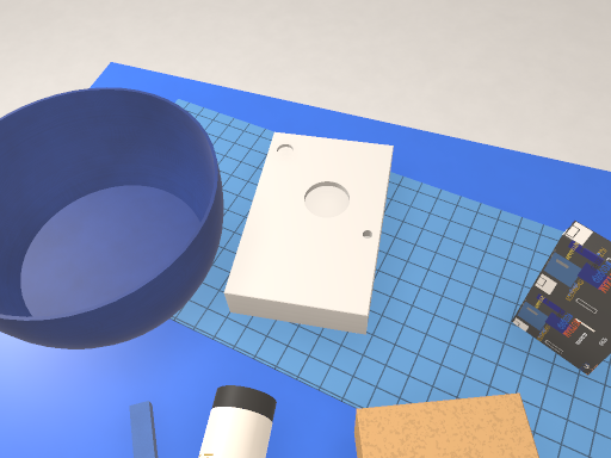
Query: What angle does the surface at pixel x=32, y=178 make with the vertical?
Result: 18°
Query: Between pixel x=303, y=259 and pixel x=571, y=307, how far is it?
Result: 19.8 centimeters
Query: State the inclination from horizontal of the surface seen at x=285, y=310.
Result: 90°
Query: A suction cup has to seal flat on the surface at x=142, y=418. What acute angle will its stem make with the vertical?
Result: 0°
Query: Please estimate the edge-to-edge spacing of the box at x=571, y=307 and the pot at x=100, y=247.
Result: 23.3 centimeters
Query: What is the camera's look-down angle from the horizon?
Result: 55°
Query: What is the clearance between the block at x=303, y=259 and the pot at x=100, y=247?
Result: 1.5 centimeters
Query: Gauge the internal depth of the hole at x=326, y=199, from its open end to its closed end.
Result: 0.6 centimeters
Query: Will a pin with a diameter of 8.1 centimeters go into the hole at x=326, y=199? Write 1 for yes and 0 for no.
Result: 0
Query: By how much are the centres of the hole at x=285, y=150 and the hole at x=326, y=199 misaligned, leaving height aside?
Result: 6.9 centimeters
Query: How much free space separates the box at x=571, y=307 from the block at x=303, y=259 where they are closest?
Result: 11.3 centimeters
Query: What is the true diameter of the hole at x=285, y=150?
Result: 1.5 centimeters
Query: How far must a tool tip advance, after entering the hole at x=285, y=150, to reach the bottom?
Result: 0.4 centimeters
